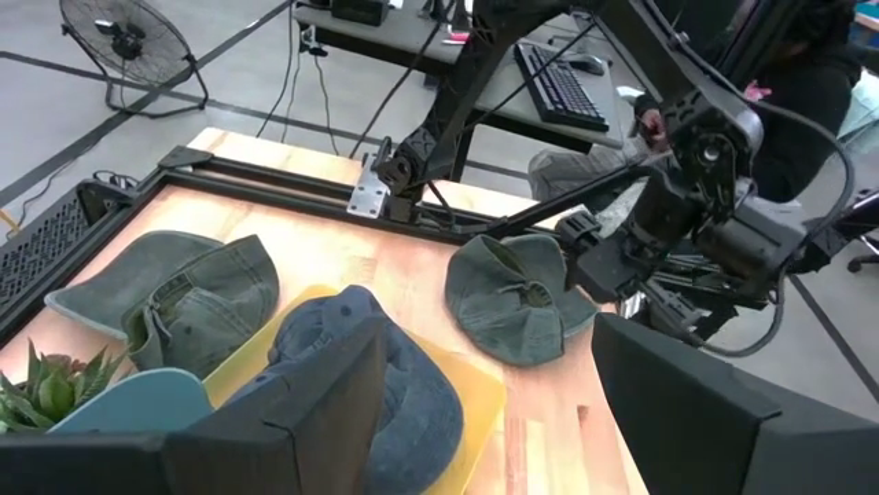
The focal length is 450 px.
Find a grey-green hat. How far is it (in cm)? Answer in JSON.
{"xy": [514, 308], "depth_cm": 61.6}
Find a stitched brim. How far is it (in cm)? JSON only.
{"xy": [96, 301], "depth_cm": 49.0}
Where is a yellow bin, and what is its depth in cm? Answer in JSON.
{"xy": [481, 389], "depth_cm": 47.8}
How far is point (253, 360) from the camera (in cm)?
45.1
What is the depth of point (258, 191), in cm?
70.0
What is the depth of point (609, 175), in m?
0.643
